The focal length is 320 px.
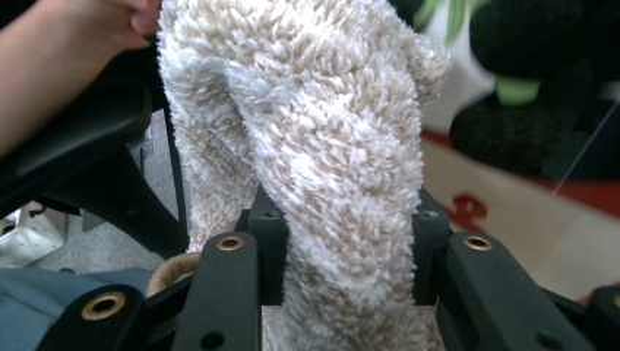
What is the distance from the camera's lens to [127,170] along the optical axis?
0.357 meters

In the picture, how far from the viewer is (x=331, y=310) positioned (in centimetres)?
7.6

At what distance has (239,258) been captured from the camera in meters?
0.068

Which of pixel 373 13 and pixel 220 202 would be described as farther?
pixel 220 202

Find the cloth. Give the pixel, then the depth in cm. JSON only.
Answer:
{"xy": [329, 146], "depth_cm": 7.3}

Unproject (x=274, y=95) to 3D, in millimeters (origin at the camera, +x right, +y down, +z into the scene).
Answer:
(-8, -19, 76)

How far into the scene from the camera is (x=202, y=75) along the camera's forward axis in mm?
81

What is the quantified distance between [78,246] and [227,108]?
1.483 m

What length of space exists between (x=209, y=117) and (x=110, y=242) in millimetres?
1355

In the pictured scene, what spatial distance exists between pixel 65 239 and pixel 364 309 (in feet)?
5.209

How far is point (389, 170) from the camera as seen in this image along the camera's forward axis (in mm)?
75

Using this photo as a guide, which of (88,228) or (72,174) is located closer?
(72,174)

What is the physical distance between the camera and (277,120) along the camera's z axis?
0.252ft

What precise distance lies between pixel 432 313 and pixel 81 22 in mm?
311

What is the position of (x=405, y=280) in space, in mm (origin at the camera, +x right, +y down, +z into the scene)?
(24, 26, 78)

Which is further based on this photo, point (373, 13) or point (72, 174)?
point (72, 174)

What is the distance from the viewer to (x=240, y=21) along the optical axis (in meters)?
0.071

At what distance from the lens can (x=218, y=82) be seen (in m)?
0.083
